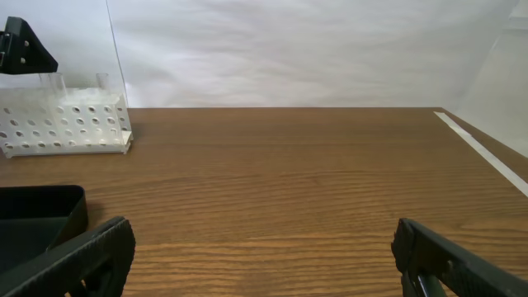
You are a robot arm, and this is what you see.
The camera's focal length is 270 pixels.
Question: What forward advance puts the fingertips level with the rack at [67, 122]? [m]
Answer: 0.297 meters from the fingertips.

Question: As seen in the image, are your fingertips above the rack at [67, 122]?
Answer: No.

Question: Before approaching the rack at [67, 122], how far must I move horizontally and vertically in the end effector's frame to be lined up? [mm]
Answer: Shift 300 millimeters to the left and 79 millimeters down.

